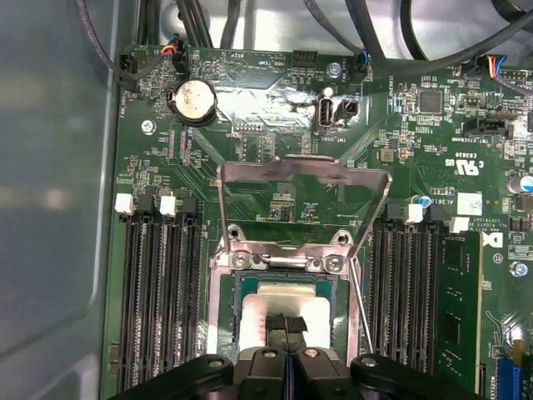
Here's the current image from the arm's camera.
Measure the width of the round coin battery from the image. [m]
Answer:
Close to 0.025 m.
How far does the socket lie from the point of view of this shot? [m]
Answer:
Close to 0.166 m.
Estimate how far the round coin battery @ (192, 101) lies from the green motherboard @ (249, 126) in the physical scene. [m]
Answer:
About 0.031 m, straight-line.
